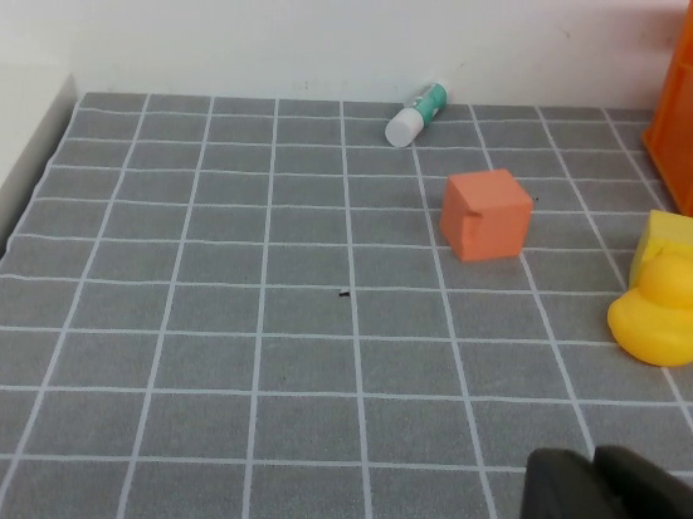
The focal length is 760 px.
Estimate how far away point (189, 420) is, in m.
0.35
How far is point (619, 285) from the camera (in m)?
0.43
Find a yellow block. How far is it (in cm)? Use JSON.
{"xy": [669, 231], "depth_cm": 40.5}
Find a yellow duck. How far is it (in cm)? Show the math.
Pixel: (649, 319)
Opposite edges: (650, 259), (650, 363)
Apparent size = 363 - 259 = 104 px
Actual size ≈ 5.3 cm
Depth = focal length · actual size / apparent size = 760 · 5.3 / 104 = 38.7 cm
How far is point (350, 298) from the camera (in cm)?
42.3
